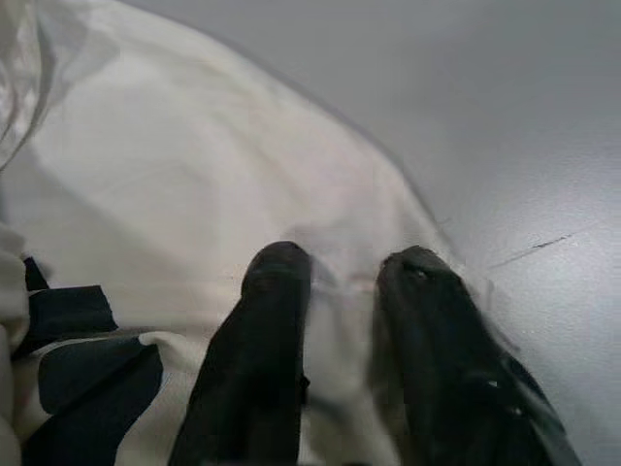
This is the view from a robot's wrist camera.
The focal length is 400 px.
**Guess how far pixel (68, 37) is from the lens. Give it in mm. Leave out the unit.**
164

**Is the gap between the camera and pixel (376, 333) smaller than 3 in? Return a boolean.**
False

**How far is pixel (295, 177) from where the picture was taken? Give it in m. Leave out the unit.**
0.121

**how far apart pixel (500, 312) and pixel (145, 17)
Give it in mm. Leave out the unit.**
165

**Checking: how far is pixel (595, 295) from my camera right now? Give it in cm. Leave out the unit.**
9.5

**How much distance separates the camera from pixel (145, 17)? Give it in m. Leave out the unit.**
0.155

